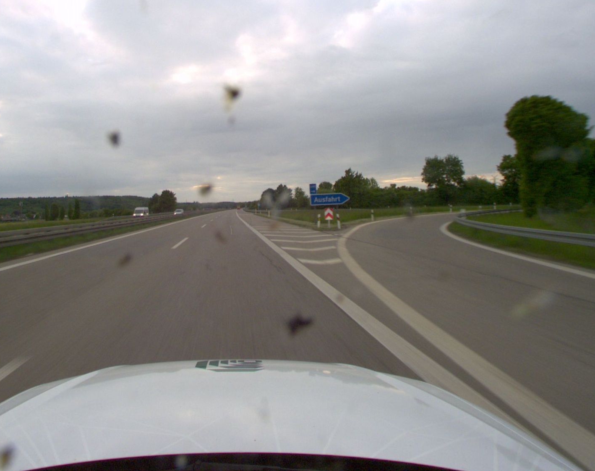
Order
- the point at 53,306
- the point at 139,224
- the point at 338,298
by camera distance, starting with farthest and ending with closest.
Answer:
the point at 139,224 → the point at 338,298 → the point at 53,306

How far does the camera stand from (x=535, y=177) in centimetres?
4029

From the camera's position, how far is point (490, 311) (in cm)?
637

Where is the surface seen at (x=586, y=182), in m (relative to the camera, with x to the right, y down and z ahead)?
(29.87, -5.83, 49.68)

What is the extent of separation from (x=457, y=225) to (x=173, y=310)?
2475 centimetres

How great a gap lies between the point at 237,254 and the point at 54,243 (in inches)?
351

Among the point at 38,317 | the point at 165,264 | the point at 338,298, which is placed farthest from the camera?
the point at 165,264

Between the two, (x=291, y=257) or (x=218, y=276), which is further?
(x=291, y=257)

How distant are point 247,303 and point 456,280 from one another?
14.8ft

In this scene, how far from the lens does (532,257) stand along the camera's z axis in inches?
515

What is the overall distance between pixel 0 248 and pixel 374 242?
14.2 m

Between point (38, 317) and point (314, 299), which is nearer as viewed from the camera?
point (38, 317)

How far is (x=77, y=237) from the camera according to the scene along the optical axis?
18888 mm

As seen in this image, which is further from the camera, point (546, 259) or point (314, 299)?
point (546, 259)

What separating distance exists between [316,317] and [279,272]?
3.92 metres

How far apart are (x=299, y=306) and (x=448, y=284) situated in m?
3.37

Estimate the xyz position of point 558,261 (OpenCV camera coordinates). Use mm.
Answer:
(6564, 615, 12135)

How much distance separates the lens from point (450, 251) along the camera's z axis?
1431cm

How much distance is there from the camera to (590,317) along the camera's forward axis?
6.19 meters

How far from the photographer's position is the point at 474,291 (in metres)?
7.78

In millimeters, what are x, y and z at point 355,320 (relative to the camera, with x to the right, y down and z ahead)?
(684, 1092, 5710)

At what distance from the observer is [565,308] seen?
6.62 meters

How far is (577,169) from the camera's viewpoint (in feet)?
160
